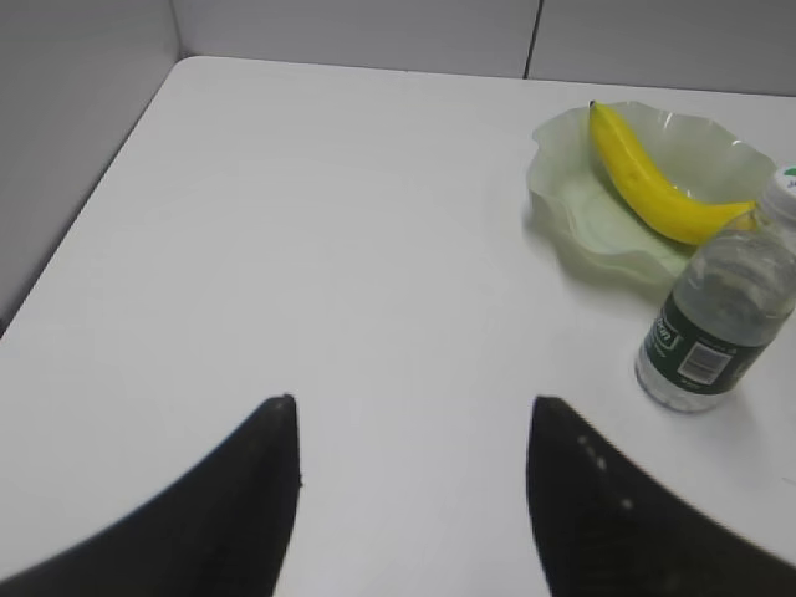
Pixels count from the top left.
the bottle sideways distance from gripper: 179 mm to the right.
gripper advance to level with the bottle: 213 mm.
